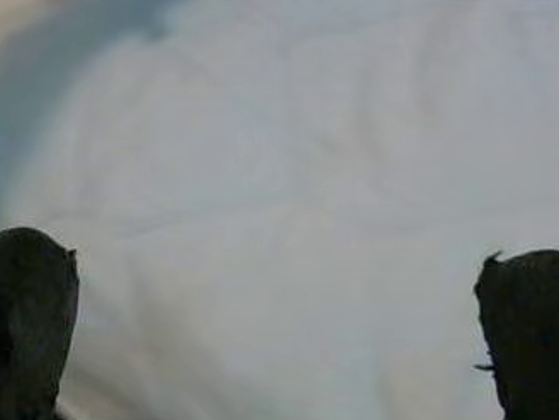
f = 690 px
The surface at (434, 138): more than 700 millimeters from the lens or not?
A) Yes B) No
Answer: B
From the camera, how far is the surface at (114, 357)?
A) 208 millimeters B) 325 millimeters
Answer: B
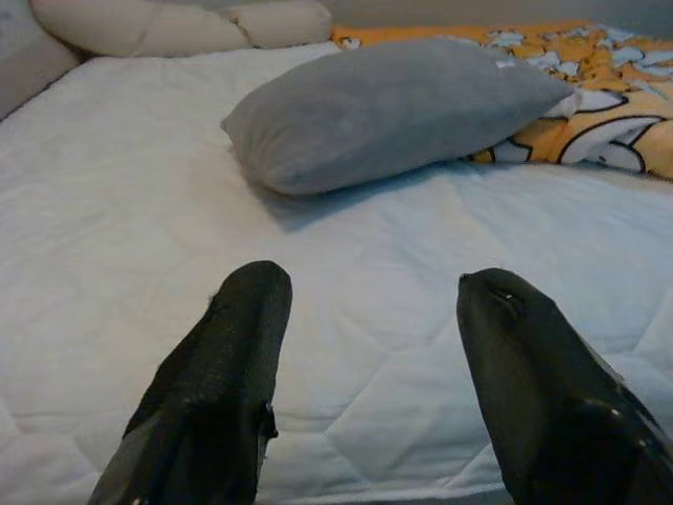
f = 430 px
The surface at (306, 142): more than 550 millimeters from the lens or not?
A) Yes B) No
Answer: B
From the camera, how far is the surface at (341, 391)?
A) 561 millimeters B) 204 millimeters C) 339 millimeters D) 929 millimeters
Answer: C
